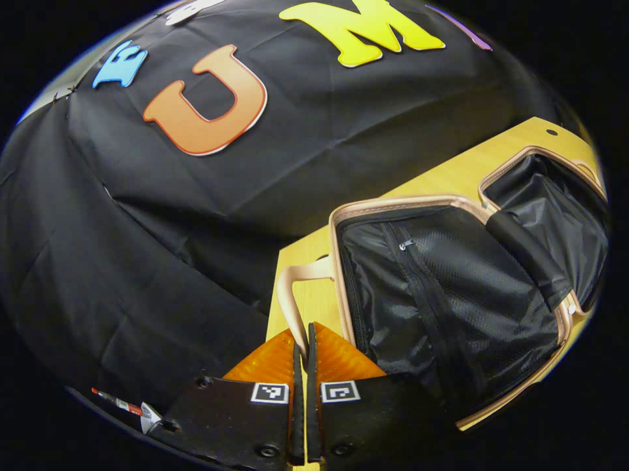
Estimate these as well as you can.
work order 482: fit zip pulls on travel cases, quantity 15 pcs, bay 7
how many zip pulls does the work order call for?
it calls for 15 pcs.

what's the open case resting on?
a light wooden surface

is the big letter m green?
no, it's yellow

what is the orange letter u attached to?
the black sheet

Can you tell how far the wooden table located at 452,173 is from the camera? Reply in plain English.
About 15.8 inches.

